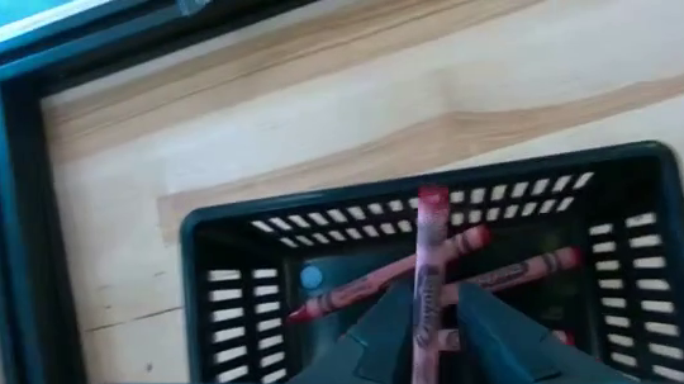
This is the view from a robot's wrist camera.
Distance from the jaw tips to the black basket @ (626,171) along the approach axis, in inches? roughly 1.1 in
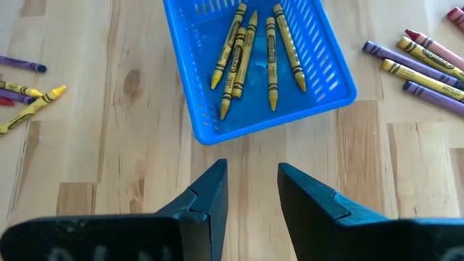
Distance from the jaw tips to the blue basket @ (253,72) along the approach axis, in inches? roughly 5.3 in
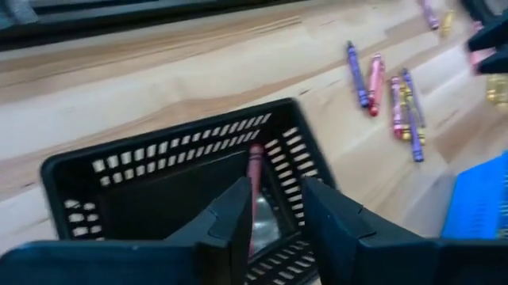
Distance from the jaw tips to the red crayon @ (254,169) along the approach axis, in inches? roughly 3.6 in
